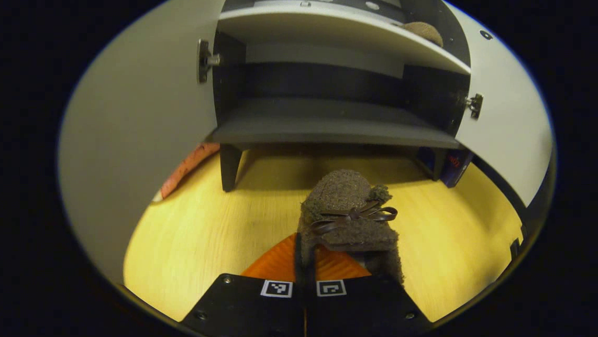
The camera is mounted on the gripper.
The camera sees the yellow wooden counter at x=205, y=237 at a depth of 183 millimeters.
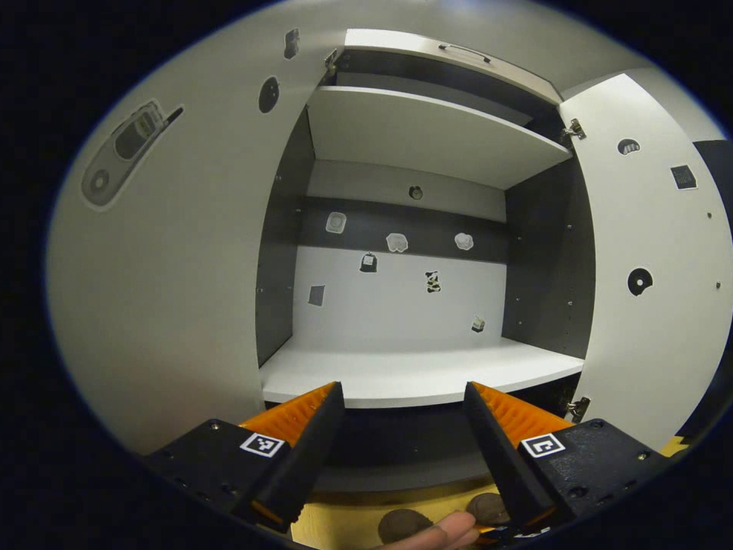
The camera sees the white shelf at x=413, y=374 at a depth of 291 millimeters.
